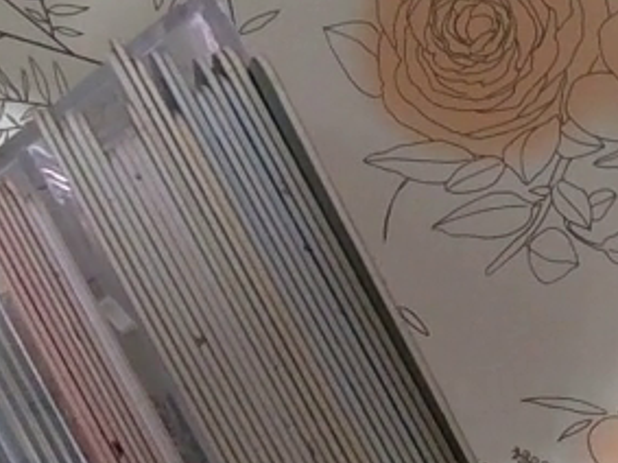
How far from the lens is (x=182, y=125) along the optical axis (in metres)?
0.08

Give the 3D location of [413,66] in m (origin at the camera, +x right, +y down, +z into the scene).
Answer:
(0.019, -0.029, 0.151)

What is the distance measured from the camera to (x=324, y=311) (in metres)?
0.08

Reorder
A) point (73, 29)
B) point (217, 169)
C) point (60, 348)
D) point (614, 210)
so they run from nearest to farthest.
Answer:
point (217, 169)
point (60, 348)
point (614, 210)
point (73, 29)

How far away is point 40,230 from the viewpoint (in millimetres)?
107

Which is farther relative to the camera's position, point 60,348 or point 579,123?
point 579,123

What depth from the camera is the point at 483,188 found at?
0.491 feet

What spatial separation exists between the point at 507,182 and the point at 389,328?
3.12 inches

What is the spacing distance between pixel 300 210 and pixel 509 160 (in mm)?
80

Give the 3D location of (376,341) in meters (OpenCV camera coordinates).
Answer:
(0.006, 0.010, 0.077)

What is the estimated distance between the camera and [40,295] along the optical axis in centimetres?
10.7

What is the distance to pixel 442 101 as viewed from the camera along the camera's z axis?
5.92 inches

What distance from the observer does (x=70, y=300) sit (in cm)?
10.6

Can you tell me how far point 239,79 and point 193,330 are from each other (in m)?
0.02

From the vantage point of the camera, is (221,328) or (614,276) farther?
(614,276)

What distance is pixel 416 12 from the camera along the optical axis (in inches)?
5.92

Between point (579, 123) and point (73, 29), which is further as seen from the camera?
point (73, 29)

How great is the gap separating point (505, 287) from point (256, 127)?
0.279 ft

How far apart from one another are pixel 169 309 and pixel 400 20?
88mm

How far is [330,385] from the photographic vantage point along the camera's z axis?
0.257ft

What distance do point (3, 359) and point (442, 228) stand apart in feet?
0.24

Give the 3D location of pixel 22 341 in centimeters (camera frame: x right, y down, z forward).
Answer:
(-3.7, 1.4, 11.6)

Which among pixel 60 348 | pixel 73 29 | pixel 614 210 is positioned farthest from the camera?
pixel 73 29
